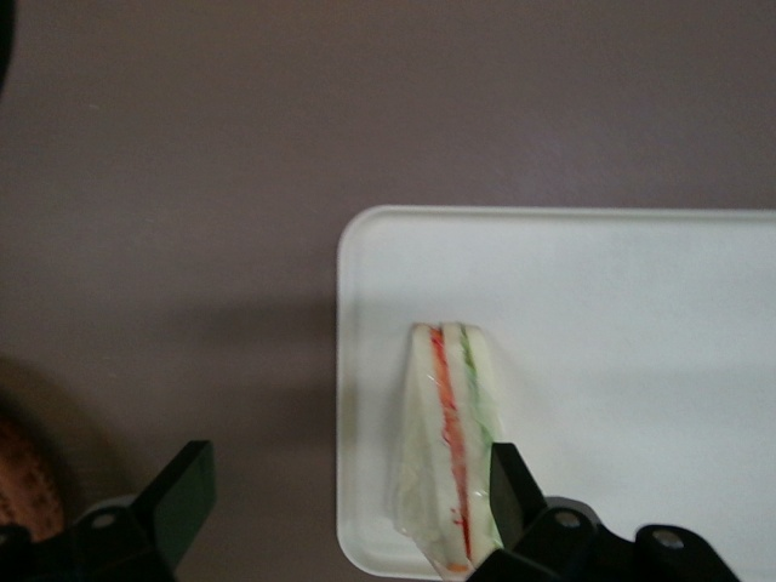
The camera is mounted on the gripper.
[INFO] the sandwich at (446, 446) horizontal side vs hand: right
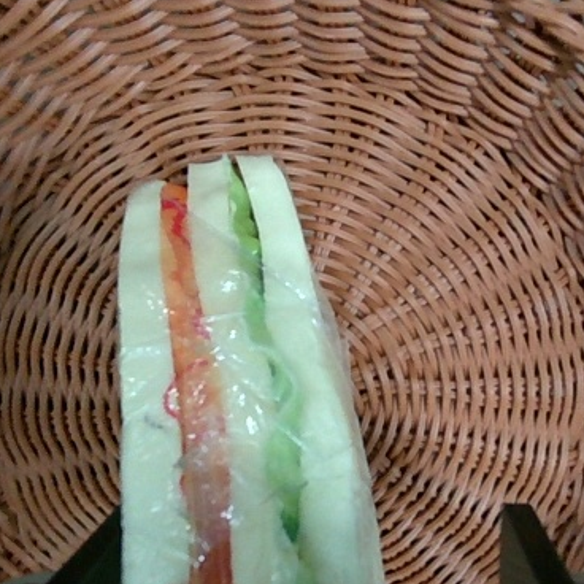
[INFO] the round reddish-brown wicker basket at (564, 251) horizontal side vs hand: right
